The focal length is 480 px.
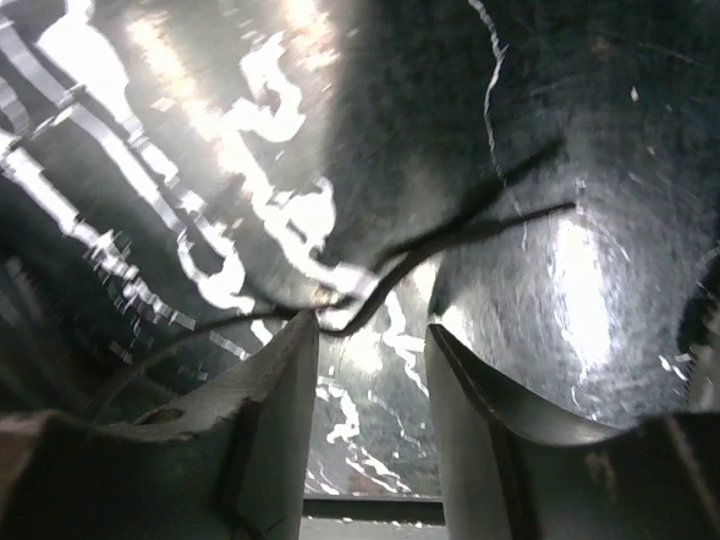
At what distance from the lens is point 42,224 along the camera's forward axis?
0.504 ft

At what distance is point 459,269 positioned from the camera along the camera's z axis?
13.3cm

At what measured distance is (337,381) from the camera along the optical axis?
7.50 inches

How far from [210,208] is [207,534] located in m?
0.093

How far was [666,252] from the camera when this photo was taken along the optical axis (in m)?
0.115

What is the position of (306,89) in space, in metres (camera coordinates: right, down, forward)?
(-0.012, -0.039, 0.103)

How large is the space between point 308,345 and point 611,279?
0.084 metres

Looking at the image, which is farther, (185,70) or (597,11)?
(185,70)

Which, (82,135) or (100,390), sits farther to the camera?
(100,390)

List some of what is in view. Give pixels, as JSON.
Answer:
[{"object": "loose lace", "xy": [466, 236]}]

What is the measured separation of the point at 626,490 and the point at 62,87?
0.442 feet

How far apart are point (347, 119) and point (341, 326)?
3.04 inches

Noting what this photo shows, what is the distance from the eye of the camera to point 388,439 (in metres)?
0.219

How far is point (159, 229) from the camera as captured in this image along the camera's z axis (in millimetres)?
145

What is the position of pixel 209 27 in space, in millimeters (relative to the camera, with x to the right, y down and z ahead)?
(-30, -49, 97)

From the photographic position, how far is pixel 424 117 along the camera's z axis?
103 millimetres

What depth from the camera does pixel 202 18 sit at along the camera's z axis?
0.317 feet

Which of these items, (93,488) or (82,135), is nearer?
(93,488)
